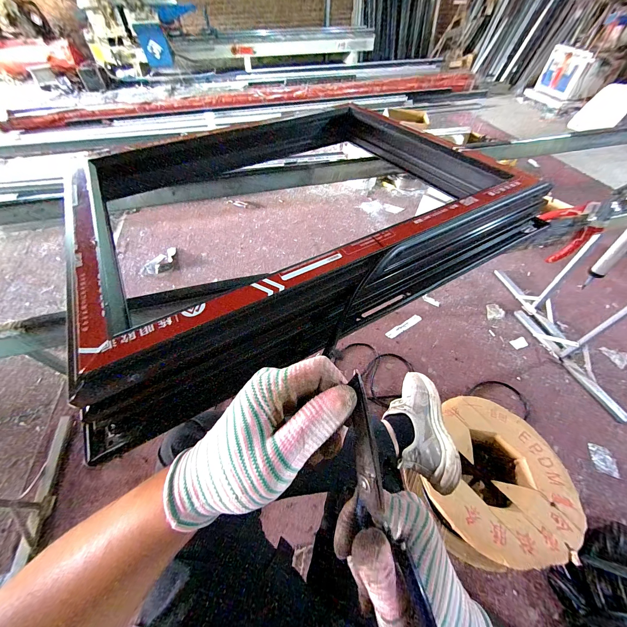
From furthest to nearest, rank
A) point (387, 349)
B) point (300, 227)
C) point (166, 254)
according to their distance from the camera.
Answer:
point (300, 227) > point (166, 254) > point (387, 349)

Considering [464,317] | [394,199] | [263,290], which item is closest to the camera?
[263,290]

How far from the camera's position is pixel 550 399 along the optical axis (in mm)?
1180

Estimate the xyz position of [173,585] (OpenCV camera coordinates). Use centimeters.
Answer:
(-19.4, 37.5, 37.0)

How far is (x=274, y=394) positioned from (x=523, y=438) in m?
1.128

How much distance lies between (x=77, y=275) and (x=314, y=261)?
24.6 centimetres

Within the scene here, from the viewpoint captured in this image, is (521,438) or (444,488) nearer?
(444,488)

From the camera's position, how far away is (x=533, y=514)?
2.566 ft

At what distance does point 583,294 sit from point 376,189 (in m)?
1.691

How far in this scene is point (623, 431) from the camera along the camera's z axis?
3.592 feet

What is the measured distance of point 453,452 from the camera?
0.527 m

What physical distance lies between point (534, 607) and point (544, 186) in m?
1.153

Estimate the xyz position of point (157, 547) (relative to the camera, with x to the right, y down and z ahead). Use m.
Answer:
(-0.113, 0.171, 0.195)

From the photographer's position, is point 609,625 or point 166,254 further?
point 166,254

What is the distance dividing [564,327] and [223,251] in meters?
2.085

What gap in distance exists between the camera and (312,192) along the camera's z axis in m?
2.392

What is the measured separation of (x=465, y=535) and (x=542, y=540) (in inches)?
8.21

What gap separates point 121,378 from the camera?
8.61 inches

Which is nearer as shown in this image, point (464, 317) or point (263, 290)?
point (263, 290)

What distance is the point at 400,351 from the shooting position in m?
1.318

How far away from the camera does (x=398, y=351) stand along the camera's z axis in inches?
51.79

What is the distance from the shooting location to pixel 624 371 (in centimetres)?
127.8

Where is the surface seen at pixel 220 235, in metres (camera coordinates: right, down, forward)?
(-0.697, -0.584, 2.003)
